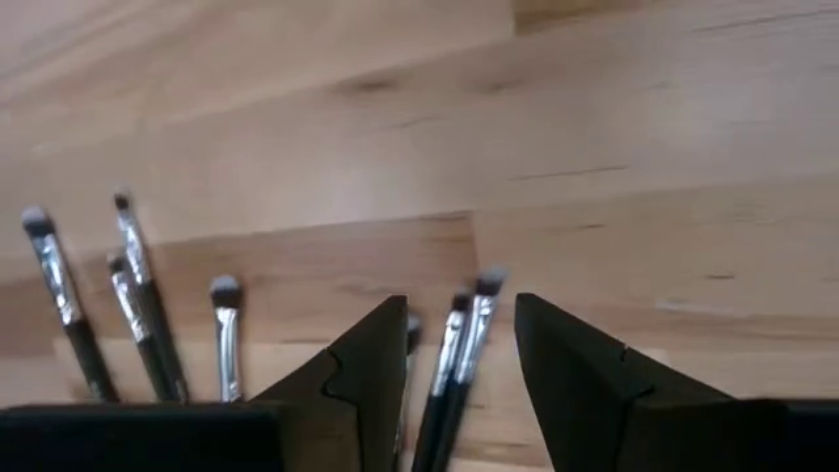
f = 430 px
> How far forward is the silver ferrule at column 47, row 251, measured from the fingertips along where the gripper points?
0.085 m
